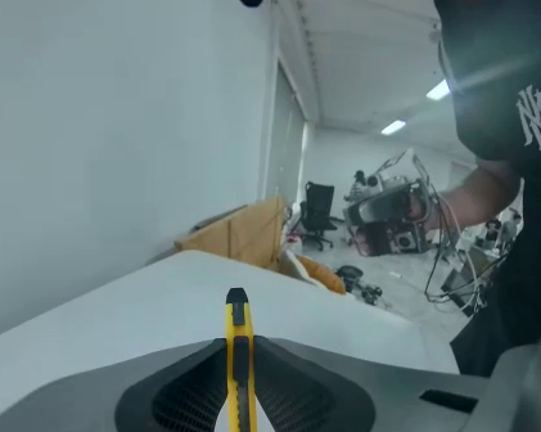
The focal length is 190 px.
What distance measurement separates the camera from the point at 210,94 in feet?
2.44

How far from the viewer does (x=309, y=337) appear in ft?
0.84

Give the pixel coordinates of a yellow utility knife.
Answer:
(240,378)

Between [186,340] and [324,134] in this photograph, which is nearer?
[186,340]

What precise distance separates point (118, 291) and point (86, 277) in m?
0.19

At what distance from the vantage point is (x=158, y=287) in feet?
0.98

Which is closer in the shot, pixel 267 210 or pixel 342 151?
pixel 267 210

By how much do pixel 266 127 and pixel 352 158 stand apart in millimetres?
4003

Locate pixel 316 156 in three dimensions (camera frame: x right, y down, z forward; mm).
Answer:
(1210, -1548, 5073)

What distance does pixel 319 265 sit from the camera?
6.245 feet

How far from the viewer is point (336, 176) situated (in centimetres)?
491.9

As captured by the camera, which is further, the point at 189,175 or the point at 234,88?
the point at 234,88

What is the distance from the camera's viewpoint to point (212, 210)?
0.92 meters

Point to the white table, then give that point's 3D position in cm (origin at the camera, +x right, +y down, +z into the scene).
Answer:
(201, 300), at (-11.5, 14.3, 29.4)

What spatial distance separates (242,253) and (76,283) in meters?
0.93

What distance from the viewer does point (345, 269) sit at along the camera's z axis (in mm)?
2645

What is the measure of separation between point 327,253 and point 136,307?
3387 mm

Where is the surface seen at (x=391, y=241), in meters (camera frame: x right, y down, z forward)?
(0.177, 0.032, 0.270)

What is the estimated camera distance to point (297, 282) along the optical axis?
398 millimetres
